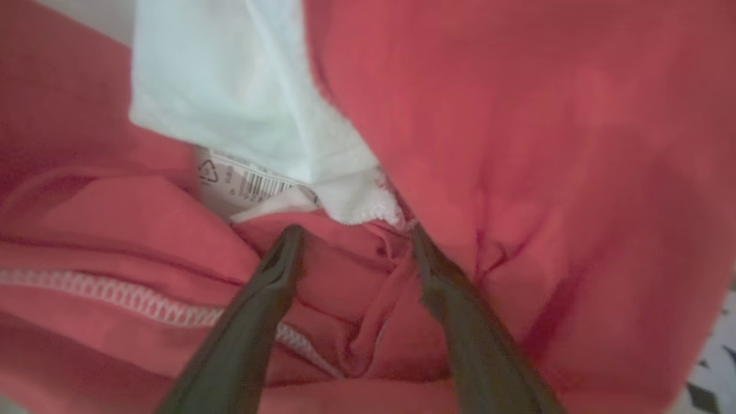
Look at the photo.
- need distance the point at (486, 354) to the point at (456, 294)
In centimetres, please. Format: JSON
- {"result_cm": 1.6}
- the depth at the point at (456, 294), in centimetres? Format: JSON
- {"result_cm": 7.5}
- Depth reading at the point at (486, 354), in centimetres? Format: JSON
- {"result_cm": 6.2}
